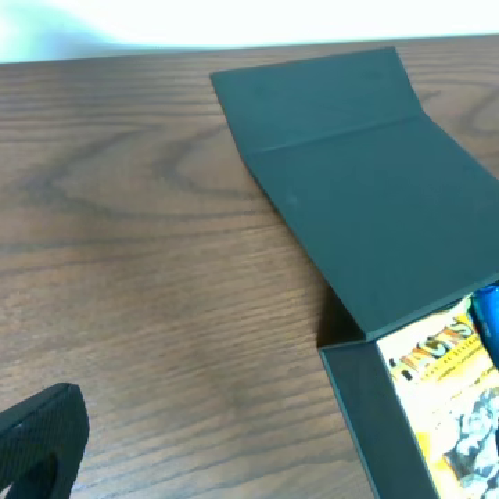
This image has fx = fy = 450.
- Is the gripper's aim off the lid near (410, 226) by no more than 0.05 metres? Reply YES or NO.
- NO
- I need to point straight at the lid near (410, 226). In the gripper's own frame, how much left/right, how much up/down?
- right 0.092 metres and down 0.062 metres
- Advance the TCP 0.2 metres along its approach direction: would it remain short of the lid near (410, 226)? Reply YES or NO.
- YES
